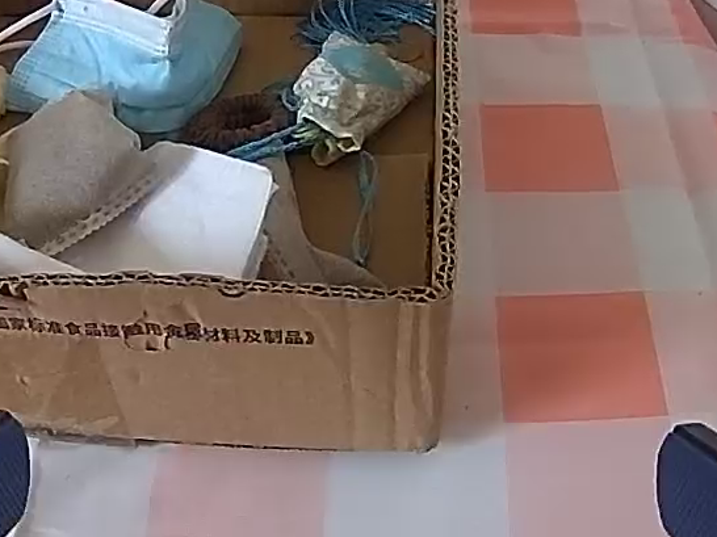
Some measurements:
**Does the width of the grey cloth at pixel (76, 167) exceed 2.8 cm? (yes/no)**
yes

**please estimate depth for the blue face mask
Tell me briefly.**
Depth: 37.6 cm.

